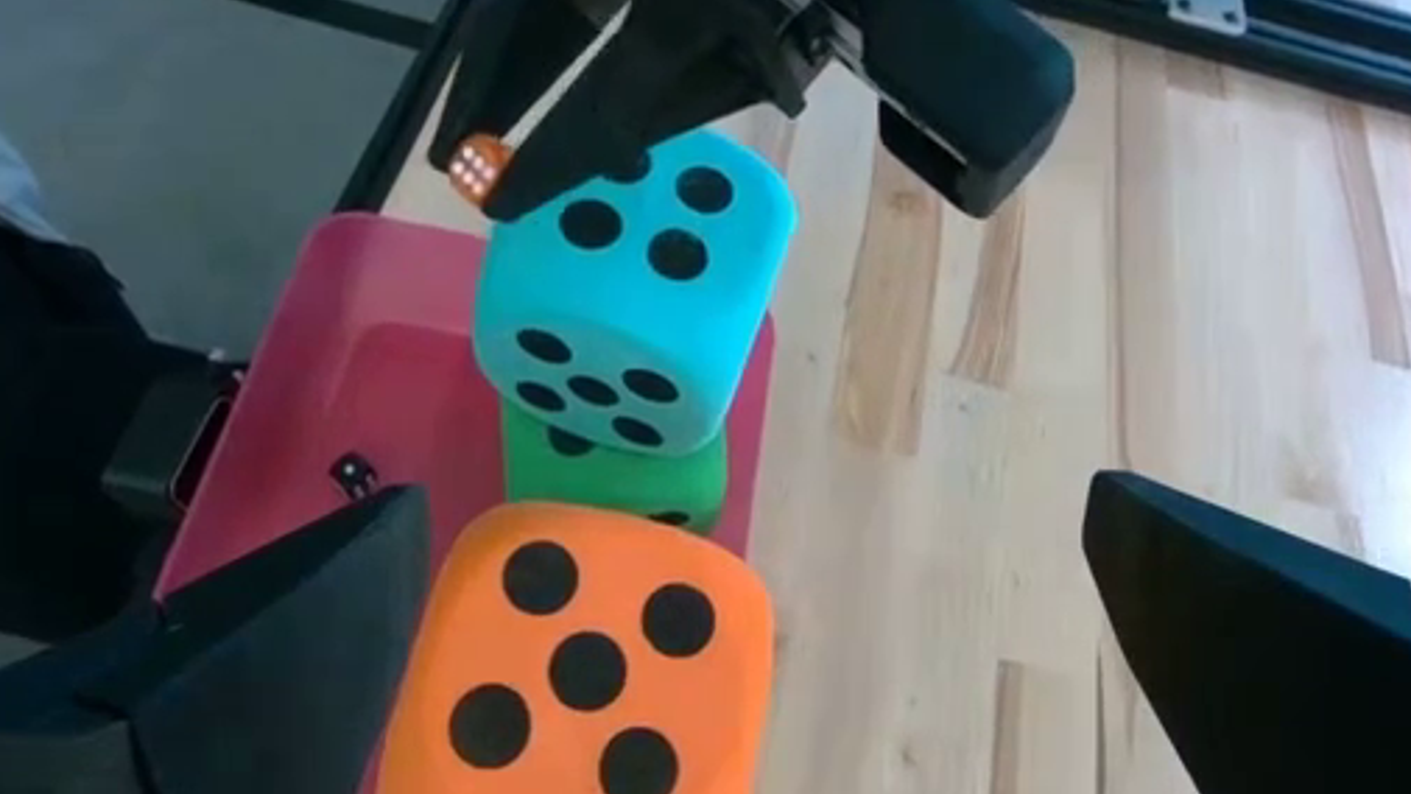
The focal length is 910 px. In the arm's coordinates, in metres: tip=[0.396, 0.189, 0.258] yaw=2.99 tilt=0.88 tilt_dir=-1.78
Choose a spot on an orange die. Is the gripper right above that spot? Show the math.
Orange die: pixel (576, 677)
Spot straight below the gripper: (705, 697)
Offset right in the image ≈ -0.028 m
Offset up in the image ≈ 0.003 m
Image right, in the arm's axes = (cos(yaw), sin(yaw)) = (cos(2.99), sin(2.99)) = (-0.989, 0.151)
Image up, in the arm's axes = (-sin(yaw), cos(yaw)) = (-0.151, -0.989)
Move = offset right × image right + offset up × image up = -0.028 × (-0.989, 0.151) + 0.003 × (-0.151, -0.989) = (0.027, -0.007) m
New position = tip + move = (0.396, 0.189) + (0.027, -0.007) = (0.423, 0.182) m
Distance to move = √(0.027² + (-0.007)²) = 0.028 m
Lined up (within 0.02 m)? 0.028 ≥ 0.02, so no
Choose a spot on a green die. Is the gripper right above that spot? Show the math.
Green die: pixel (616, 476)
Spot straight below the gripper: (705, 697)
Offset right in the image ≈ -0.023 m
Offset up in the image ≈ 0.085 m
Image right, in the arm's axes = (cos(yaw), sin(yaw)) = (cos(2.99), sin(2.99)) = (-0.989, 0.151)
Image up, in the arm's axes = (-sin(yaw), cos(yaw)) = (-0.151, -0.989)
Move = offset right × image right + offset up × image up = -0.023 × (-0.989, 0.151) + 0.085 × (-0.151, -0.989) = (0.010, -0.088) m
New position = tip + move = (0.396, 0.189) + (0.010, -0.088) = (0.406, 0.101) m
Distance to move = √(0.010² + (-0.088)²) = 0.089 m
Lined up (within 0.02 m)? 0.089 ≥ 0.02, so no
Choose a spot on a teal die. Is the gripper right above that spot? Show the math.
Teal die: pixel (635, 286)
Spot straight below the gripper: (705, 697)
Offset right in the image ≈ -0.019 m
Offset up in the image ≈ 0.105 m
Image right, in the arm's axes = (cos(yaw), sin(yaw)) = (cos(2.99), sin(2.99)) = (-0.989, 0.151)
Image up, in the arm's axes = (-sin(yaw), cos(yaw)) = (-0.151, -0.989)
Move = offset right × image right + offset up × image up = -0.019 × (-0.989, 0.151) + 0.105 × (-0.151, -0.989) = (0.003, -0.107) m
New position = tip + move = (0.396, 0.189) + (0.003, -0.107) = (0.399, 0.082) m
Distance to move = √(0.003² + (-0.107)²) = 0.107 m
Lined up (within 0.02 m)? 0.107 ≥ 0.02, so no
